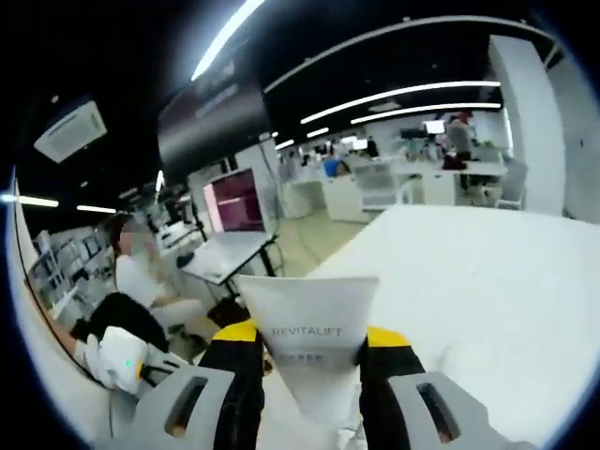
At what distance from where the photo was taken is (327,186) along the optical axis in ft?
9.557

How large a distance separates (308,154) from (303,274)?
12.414 ft

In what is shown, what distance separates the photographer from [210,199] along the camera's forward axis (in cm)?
73.6

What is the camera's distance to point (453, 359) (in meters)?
0.232

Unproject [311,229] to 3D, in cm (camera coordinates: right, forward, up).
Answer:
(-0.7, 316.8, 8.4)

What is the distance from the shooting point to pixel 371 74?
2.802m

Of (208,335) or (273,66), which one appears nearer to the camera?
(208,335)

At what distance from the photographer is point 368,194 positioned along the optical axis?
2004 millimetres

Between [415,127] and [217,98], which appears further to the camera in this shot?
[415,127]

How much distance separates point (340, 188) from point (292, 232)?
1.039m

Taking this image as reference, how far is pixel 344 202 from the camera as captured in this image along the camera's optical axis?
9.405 feet

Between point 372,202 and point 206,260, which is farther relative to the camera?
point 372,202

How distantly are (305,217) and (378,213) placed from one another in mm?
1931

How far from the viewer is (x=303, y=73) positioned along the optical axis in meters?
2.615

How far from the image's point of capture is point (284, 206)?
378.6 centimetres

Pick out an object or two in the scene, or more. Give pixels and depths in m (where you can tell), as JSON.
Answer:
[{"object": "open laptop", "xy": [234, 211], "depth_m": 0.685}, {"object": "seated person", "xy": [136, 281]}]

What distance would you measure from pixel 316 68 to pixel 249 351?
3745 millimetres

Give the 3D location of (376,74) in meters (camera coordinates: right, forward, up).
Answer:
(1.242, 2.781, 3.102)
